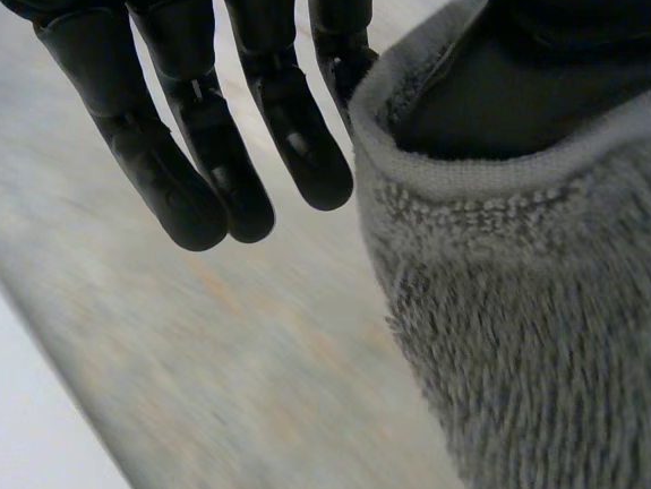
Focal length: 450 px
Distance of point [120, 174] relative to point [339, 438], in mm? Number only.
=> 456
Give me the range from the camera to point [120, 174]. Answer in mm. Number only.
=> 621
What's the camera's distance to point [19, 202], in mm? Number only.
=> 638
Point [267, 162] or point [339, 438]: which one is farther away from the camera?
=> point [267, 162]
Camera distance of point [341, 337], in mm? Number only.
=> 507
Camera distance of point [122, 475], in mm? Number only.
=> 496
Please report the distance between the lens and point [300, 453]. Answer in mm. Number only.
=> 481
